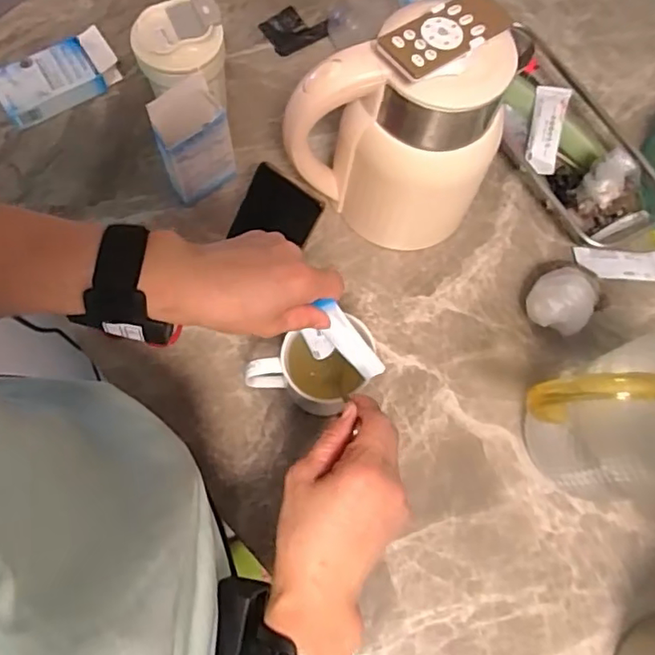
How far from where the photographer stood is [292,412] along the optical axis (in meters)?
0.570

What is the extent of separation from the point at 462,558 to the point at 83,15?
2.509ft

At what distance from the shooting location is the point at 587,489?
0.546m

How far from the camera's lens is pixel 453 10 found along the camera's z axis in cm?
43.0

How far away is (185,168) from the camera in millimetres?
564

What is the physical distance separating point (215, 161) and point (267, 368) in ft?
0.791

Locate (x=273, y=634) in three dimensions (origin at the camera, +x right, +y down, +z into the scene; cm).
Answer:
(-3.0, 16.6, 32.2)

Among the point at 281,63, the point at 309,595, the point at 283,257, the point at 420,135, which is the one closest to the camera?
the point at 309,595

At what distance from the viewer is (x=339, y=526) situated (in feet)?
1.105

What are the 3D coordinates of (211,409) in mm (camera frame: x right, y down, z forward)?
(-115, 81, 568)

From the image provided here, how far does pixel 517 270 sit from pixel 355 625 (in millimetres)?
419

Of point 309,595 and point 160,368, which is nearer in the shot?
point 309,595

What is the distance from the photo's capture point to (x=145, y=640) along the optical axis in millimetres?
236

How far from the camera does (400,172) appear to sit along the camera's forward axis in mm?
544

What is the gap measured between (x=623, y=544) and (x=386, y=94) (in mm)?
456

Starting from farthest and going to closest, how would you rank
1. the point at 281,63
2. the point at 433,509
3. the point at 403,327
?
the point at 281,63, the point at 403,327, the point at 433,509

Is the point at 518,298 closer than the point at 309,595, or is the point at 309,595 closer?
the point at 309,595

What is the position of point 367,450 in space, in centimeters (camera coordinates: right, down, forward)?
(2.3, 7.2, 34.6)

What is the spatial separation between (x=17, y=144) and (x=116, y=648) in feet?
2.054

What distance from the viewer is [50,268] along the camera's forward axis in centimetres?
30.9

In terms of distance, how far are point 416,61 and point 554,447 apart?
0.374 meters

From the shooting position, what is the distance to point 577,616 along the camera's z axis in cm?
53.2

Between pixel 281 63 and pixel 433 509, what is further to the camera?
pixel 281 63
